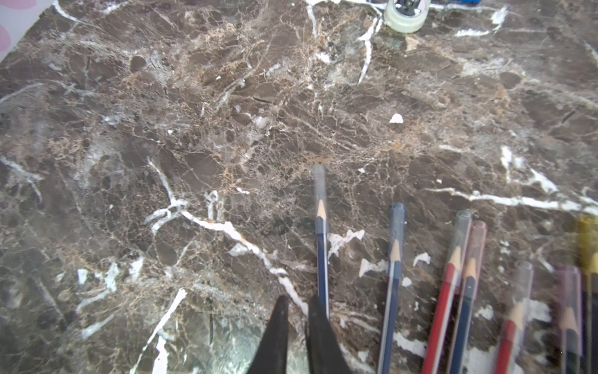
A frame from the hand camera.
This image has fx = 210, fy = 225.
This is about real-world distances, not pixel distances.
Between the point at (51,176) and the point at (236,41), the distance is 7 inches.
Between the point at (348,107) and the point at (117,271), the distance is 8 inches.
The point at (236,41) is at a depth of 8 inches.
